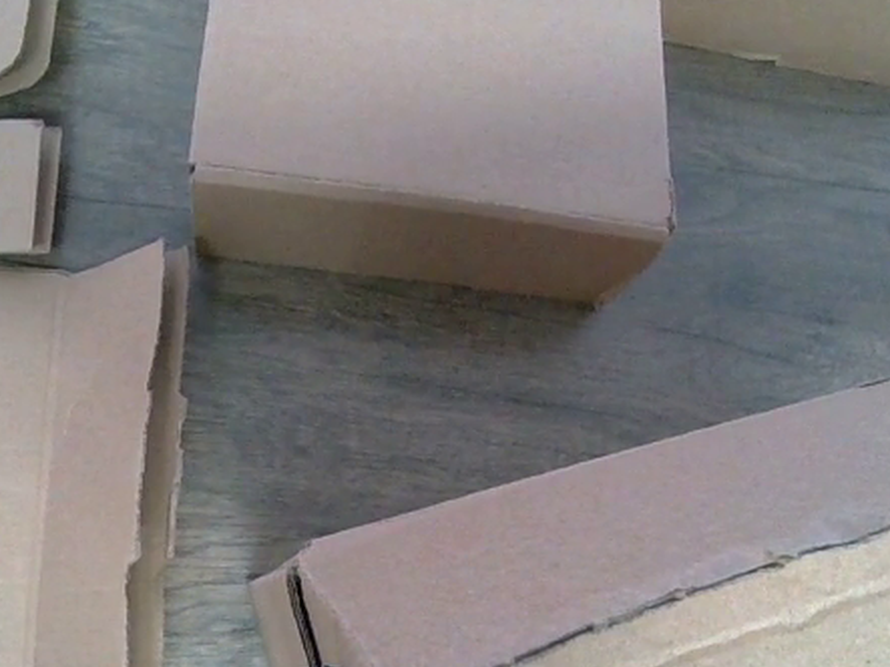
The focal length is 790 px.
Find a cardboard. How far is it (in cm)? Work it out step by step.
Position in the image: (394, 129)
Edge pixels: (195, 120), (665, 120)
Size in pixels = 665 - 195 = 470 px
Actual size ≈ 18.2 cm
Depth = focal length · actual size / size in pixels = 790 · 18.2 / 470 = 30.6 cm
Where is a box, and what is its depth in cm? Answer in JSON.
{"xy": [882, 11], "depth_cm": 36.9}
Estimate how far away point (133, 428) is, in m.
0.26
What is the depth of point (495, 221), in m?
0.29
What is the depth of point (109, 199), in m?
0.33
